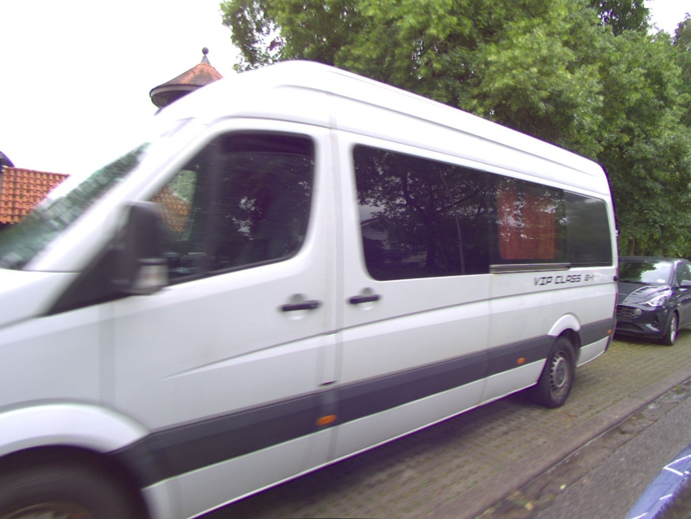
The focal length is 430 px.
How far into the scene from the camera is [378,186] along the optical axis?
2.52 m

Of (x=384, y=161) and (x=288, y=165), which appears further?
(x=384, y=161)

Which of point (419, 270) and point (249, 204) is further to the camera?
point (419, 270)

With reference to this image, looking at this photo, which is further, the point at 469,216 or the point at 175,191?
the point at 469,216

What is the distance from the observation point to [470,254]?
3.15 m

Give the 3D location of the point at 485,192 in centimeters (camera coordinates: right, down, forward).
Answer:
(107, -49, 330)

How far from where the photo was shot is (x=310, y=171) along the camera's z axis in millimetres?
2231

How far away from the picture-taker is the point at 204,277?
1.88 m

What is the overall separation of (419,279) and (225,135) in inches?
57.8

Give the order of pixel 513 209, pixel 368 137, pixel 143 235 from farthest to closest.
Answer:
1. pixel 513 209
2. pixel 368 137
3. pixel 143 235

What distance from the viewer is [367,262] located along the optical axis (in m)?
2.61

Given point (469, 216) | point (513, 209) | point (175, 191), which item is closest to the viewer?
point (175, 191)

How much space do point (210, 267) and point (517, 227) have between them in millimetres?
2879

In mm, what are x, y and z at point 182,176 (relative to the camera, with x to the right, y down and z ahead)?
(-717, -352, 1865)

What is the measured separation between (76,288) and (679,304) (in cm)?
894

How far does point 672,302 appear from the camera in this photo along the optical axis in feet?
24.2

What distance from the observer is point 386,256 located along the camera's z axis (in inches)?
98.3

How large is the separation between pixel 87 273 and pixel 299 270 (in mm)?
935

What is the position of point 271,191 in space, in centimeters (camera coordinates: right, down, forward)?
(-37, -33, 214)

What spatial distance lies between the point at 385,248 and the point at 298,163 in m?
0.70

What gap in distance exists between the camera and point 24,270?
1.50m

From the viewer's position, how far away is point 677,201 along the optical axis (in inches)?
483

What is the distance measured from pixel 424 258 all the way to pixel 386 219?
1.16 feet
